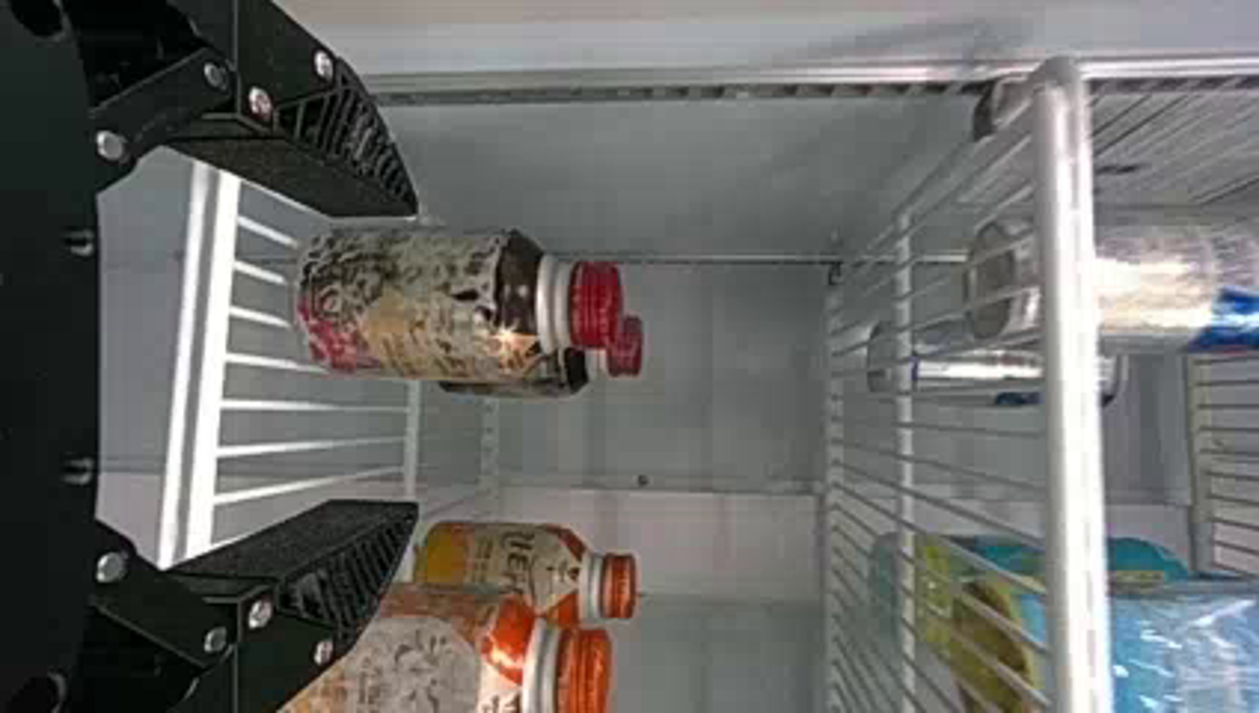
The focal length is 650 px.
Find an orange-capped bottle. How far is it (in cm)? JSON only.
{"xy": [530, 560], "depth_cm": 37.0}
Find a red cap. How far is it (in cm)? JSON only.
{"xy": [595, 298], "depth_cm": 26.4}
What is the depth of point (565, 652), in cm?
26.0
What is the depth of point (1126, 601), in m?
0.240
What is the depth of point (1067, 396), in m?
0.187
